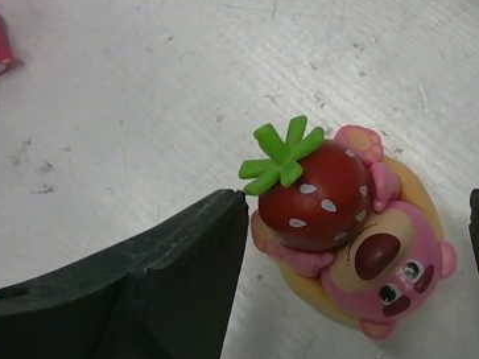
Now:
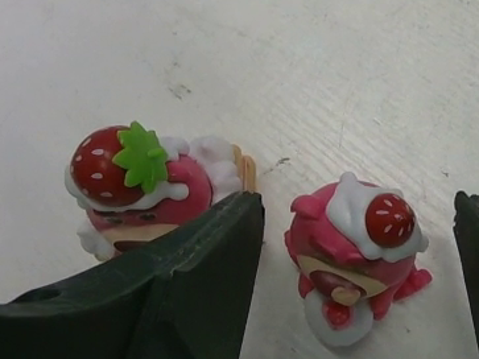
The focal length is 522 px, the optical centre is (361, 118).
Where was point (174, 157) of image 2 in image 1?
out of view
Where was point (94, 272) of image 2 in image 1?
on the gripper
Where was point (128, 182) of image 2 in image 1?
out of view
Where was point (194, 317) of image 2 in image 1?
on the gripper
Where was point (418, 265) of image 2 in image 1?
[17, 50]
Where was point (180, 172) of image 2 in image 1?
out of view
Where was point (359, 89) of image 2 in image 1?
out of view
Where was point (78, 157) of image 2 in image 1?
out of view
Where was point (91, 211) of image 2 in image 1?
out of view
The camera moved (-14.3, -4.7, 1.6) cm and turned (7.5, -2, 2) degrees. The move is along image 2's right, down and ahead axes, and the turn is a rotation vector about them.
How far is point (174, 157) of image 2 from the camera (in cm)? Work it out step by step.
In image 1: out of view, so can't triangulate
Depth: about 14.7 cm
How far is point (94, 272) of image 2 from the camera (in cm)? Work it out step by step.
In image 1: it moves with the camera, so can't triangulate
Depth: about 8.5 cm
